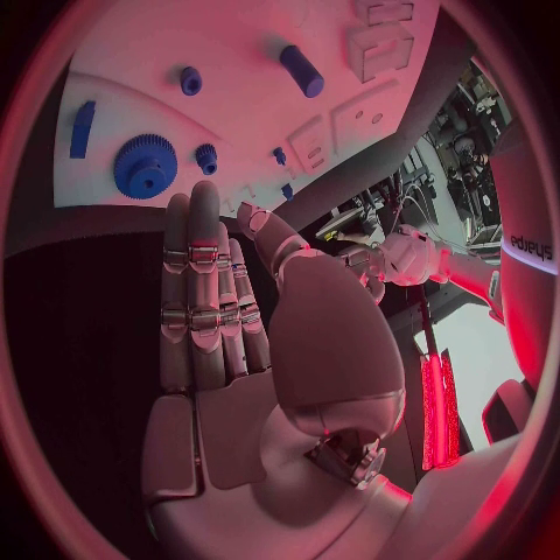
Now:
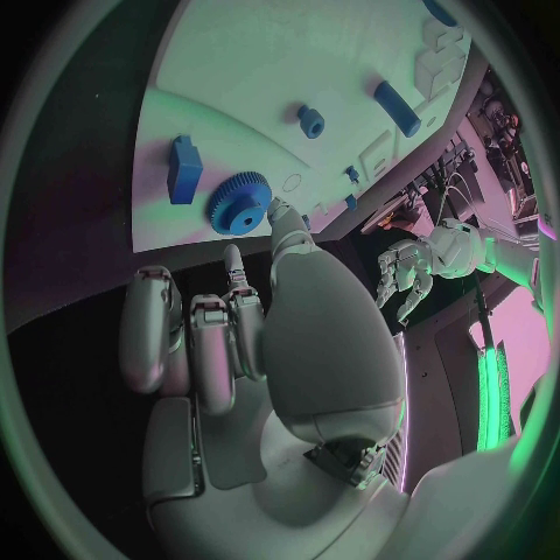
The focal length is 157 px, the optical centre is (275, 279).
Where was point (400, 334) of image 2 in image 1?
hidden
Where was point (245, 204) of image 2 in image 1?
[144, 165]
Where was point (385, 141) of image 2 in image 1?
[315, 126]
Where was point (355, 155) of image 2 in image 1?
[280, 137]
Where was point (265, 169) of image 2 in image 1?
[166, 133]
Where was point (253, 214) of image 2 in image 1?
[153, 176]
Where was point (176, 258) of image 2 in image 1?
[93, 220]
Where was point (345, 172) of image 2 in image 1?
[272, 153]
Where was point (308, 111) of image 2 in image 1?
[189, 70]
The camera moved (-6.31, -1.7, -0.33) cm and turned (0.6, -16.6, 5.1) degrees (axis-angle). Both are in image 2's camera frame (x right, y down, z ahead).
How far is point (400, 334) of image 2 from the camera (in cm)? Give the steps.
Same point in image 1: hidden, so can't triangulate
Depth by eye ≈ 200.4 cm
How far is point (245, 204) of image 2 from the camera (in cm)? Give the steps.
Same point in image 1: (144, 165)
Lens distortion: too large to triangulate
Depth by eye ≈ 12.3 cm
